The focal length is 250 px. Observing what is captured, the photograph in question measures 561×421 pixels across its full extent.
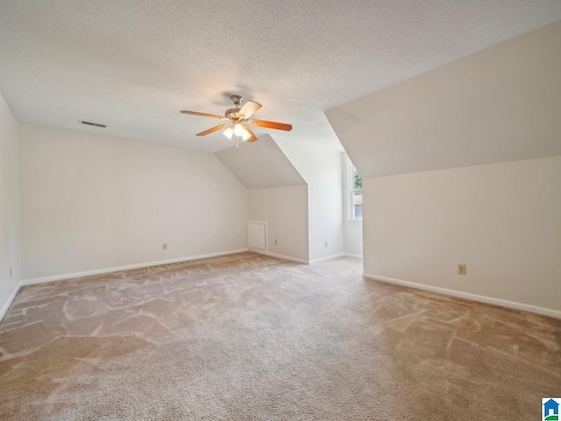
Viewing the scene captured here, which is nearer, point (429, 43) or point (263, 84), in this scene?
point (429, 43)

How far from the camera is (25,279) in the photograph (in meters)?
3.71

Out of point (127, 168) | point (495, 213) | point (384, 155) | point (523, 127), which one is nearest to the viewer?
point (523, 127)

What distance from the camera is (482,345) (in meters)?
2.01

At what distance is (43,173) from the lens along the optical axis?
12.5 feet

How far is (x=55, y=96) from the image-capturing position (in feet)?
9.26

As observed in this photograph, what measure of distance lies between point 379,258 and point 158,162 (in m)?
4.43

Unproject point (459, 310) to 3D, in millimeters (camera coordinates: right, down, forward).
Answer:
(1949, 1088, 2673)

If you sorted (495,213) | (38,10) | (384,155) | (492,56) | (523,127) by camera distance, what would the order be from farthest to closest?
1. (384,155)
2. (495,213)
3. (523,127)
4. (492,56)
5. (38,10)

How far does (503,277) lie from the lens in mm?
2769

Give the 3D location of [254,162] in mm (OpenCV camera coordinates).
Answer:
(-539, -1000, 5190)

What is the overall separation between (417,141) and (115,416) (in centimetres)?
365

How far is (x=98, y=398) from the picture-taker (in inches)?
59.8

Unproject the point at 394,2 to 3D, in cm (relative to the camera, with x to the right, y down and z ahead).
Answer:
(70, -127, 151)

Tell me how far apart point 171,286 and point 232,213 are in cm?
271

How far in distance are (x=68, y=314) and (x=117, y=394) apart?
1750 mm

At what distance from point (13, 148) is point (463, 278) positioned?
6.18 metres

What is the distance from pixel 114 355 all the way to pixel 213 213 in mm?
3935

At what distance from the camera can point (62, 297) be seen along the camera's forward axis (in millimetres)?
3204

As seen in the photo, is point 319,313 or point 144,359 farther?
point 319,313

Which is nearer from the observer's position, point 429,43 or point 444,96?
point 429,43

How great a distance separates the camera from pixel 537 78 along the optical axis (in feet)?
6.59

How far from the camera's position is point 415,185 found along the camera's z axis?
11.3ft
